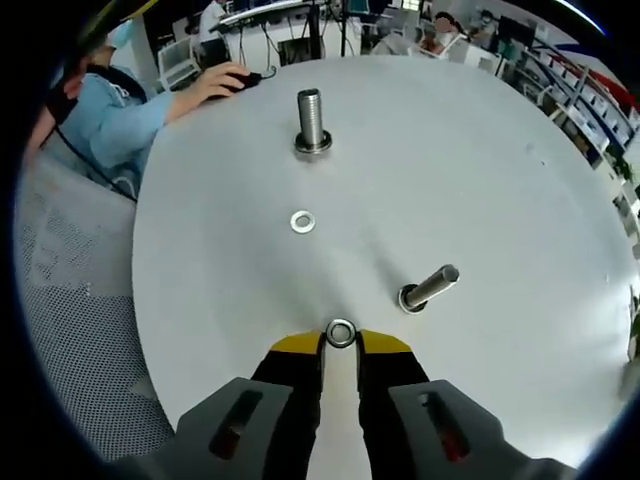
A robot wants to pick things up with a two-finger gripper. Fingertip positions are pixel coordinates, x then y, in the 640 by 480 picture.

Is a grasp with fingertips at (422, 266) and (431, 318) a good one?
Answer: Yes

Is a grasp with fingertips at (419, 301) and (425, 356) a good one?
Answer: No

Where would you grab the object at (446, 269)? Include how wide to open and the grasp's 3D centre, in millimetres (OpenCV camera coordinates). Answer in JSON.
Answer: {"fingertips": [[382, 286], [461, 293]], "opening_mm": 48, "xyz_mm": [49, 28, 105]}

